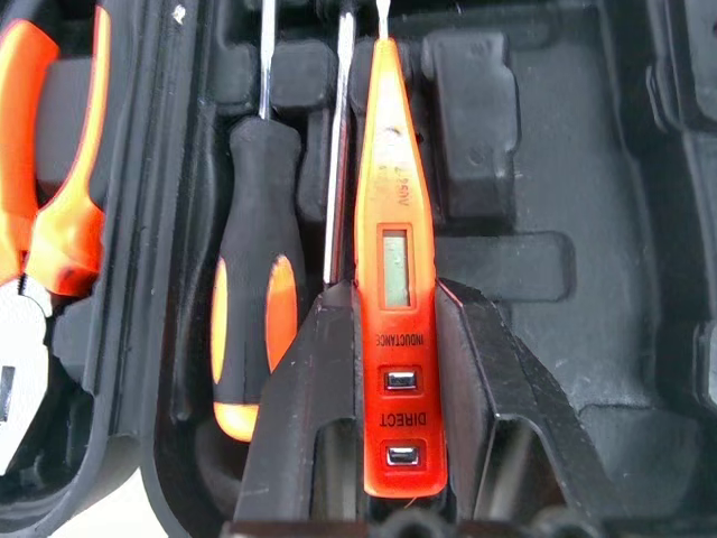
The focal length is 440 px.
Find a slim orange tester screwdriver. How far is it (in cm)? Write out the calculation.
Location: (392, 213)
Endpoints: (354, 251), (433, 247)
Size in pixels = √((433 − 354)² + (251 − 247)²) = 79 px
Actual size ≈ 1.7 cm
Depth = focal length × actual size / size in pixels = 440 × 1.7 / 79 = 9.5 cm
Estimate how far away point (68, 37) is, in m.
0.148
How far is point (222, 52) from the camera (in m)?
0.126
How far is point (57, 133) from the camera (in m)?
0.135
